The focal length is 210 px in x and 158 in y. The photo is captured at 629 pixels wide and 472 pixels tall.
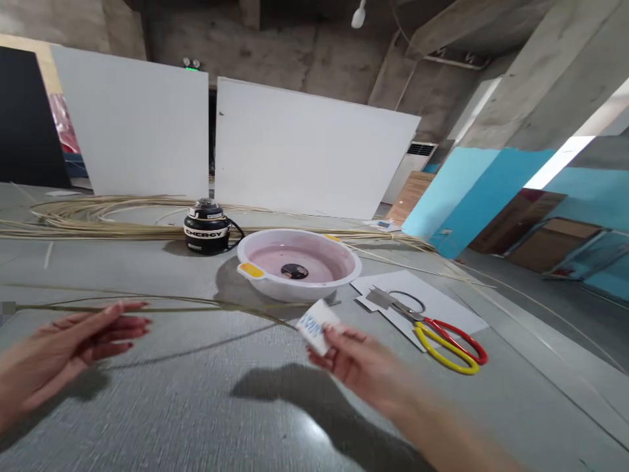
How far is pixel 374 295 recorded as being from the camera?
0.525 meters

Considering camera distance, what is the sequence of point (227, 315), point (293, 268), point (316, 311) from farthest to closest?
point (293, 268) → point (227, 315) → point (316, 311)

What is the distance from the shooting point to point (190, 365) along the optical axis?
27.4cm

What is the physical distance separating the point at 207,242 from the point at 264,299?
245mm

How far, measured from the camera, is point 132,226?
0.520 meters

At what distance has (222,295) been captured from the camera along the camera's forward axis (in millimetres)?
411

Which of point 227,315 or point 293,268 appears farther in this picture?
point 293,268

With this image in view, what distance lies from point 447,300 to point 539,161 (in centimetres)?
274.5

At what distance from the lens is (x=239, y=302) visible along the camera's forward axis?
1.317 feet

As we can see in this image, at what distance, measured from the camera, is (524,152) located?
7.210 feet

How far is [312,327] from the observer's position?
0.237 metres

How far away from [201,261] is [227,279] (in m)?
0.122

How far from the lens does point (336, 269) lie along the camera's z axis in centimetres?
55.1

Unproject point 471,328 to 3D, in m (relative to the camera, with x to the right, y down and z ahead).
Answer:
(0.350, 0.275, 0.530)

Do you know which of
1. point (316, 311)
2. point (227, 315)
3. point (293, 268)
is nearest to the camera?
point (316, 311)

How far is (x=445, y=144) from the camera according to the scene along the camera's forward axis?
642.8 centimetres

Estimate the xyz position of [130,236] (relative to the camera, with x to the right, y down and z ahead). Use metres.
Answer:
(-0.536, 0.003, 0.526)

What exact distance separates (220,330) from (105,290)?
259 mm

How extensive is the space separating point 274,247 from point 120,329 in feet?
1.376

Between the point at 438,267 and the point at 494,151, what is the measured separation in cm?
220.7

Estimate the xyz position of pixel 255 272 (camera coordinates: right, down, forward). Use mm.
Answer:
(-108, 87, 363)
